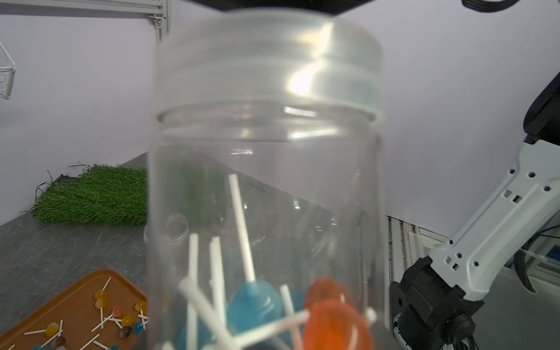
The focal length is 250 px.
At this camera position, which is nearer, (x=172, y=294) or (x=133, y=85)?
(x=172, y=294)

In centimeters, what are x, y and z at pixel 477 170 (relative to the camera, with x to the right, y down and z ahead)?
(45.9, -1.3, 63.3)

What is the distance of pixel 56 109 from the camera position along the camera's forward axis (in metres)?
0.505

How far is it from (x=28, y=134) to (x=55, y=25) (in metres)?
0.216

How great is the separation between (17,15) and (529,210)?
2.635 feet

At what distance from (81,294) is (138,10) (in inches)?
24.19

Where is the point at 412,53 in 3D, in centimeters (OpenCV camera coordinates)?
(28.4, -24.8, 55.8)

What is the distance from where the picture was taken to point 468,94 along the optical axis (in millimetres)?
569

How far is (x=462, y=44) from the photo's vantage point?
53.3cm

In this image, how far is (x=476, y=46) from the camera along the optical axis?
0.530 metres

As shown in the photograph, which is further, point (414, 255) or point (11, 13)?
point (414, 255)

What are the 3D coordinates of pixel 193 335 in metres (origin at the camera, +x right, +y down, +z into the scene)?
(-0.016, 0.027, 0.047)

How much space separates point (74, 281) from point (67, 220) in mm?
145

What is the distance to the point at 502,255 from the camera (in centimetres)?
31.7

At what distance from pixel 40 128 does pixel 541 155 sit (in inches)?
32.08

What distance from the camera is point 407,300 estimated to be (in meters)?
0.379

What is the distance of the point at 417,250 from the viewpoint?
2.128 ft

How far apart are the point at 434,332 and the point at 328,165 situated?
1.191 ft

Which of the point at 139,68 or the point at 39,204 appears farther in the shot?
the point at 139,68

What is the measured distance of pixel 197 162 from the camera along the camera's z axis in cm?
6.3

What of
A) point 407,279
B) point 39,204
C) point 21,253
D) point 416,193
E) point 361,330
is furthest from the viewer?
point 416,193

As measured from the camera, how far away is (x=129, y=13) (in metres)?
0.597

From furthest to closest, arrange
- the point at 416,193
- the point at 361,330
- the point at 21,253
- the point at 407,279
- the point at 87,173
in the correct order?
the point at 416,193 → the point at 87,173 → the point at 21,253 → the point at 407,279 → the point at 361,330
